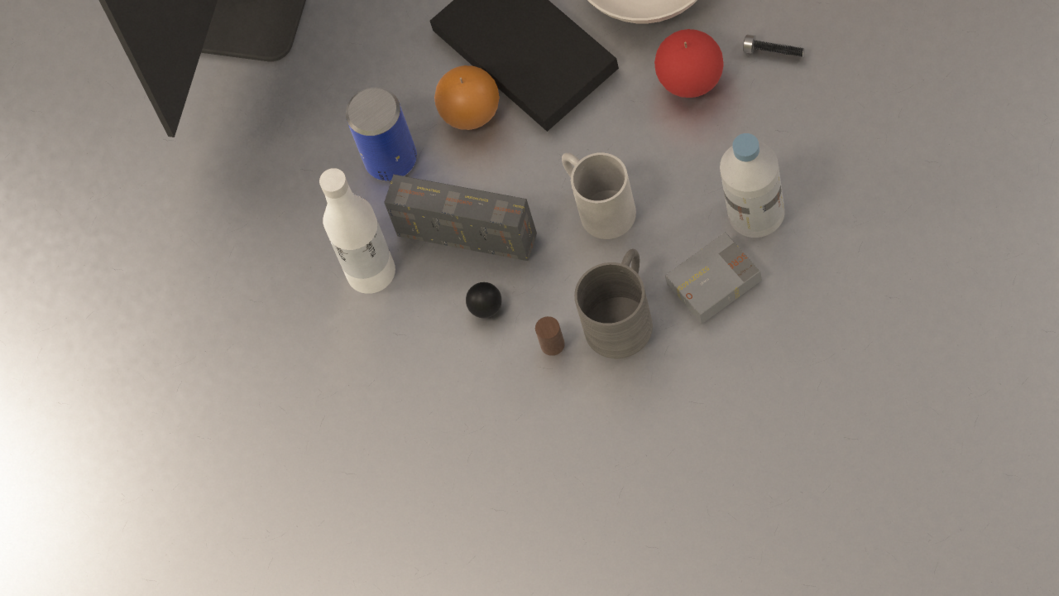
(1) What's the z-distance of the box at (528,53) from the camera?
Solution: approximately 3.68 meters
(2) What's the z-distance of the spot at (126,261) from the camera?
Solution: approximately 3.66 meters
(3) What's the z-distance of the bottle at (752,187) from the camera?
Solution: approximately 3.45 meters
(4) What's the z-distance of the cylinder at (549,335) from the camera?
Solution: approximately 3.48 meters
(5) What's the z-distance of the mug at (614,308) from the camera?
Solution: approximately 3.53 meters
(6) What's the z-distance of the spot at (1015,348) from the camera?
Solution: approximately 3.44 meters
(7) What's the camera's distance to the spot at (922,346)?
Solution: approximately 3.46 meters
